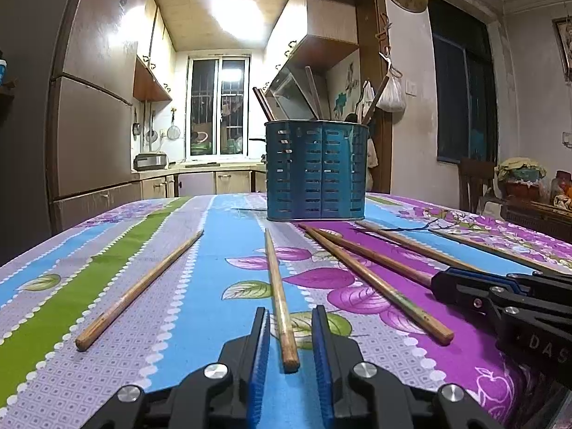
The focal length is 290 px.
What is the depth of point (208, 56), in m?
2.858
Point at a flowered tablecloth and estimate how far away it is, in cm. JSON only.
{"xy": [57, 314], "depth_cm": 12.7}
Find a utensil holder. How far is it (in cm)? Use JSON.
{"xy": [317, 172], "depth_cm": 37.4}
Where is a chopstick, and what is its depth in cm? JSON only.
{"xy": [279, 298], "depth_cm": 15.5}
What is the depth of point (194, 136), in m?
3.197
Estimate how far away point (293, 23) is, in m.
1.617
